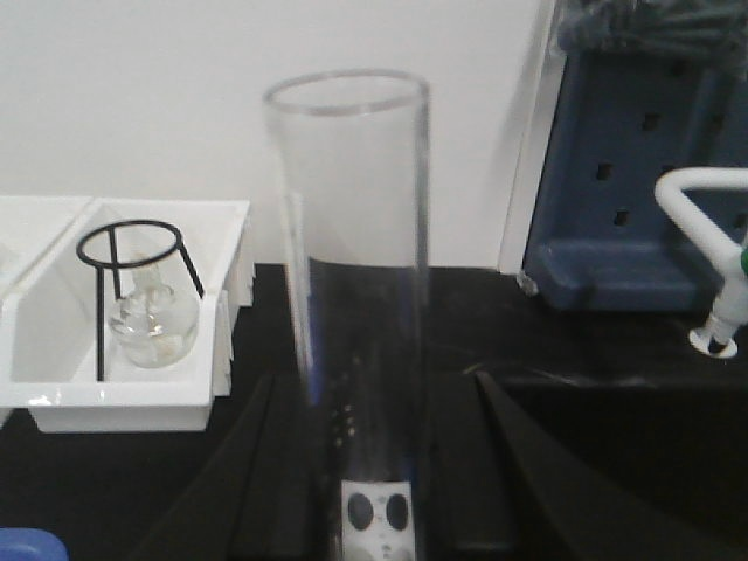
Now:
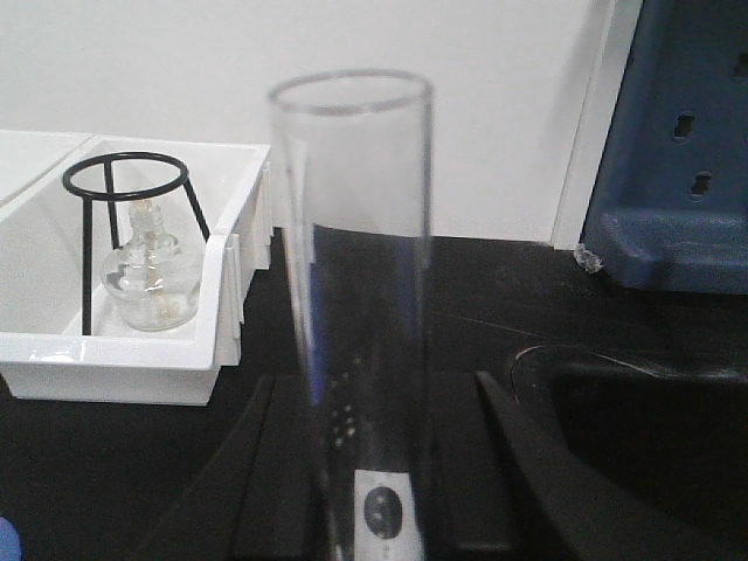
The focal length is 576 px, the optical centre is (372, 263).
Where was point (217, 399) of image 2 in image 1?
[213, 424]
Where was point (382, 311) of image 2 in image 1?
moved
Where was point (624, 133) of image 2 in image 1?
[553, 177]
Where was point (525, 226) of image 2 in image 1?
[475, 254]
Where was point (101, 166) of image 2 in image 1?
[106, 234]
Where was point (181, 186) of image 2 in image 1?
[177, 250]
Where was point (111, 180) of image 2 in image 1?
[115, 246]
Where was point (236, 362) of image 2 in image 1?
[228, 393]
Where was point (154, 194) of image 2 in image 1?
[155, 260]
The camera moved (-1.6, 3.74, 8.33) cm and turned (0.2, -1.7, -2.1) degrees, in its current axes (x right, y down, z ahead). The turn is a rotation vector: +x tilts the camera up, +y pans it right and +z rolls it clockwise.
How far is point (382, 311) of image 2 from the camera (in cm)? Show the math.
Match in image 1: it moved, so can't triangulate
Estimated depth ≈ 8.4 cm
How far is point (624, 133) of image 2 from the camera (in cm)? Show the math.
Match in image 1: (553, 177)
Lens distortion: small
Corrected for the turn = (553, 177) rotated by (-0.2, 1.7, 2.1) degrees = (575, 185)
Parallax in y = 185 - 133 = 52 px
Pixels from centre = 185 - 263 = -78 px
Depth = (focal length × move down - pixels from centre × move ahead) / parallax = (576 × 3.74 - (-78) × 8.33) / 52 = (2154.24 - (-649.74)) / 52 = 2803.98 / 52 = 53.9 cm
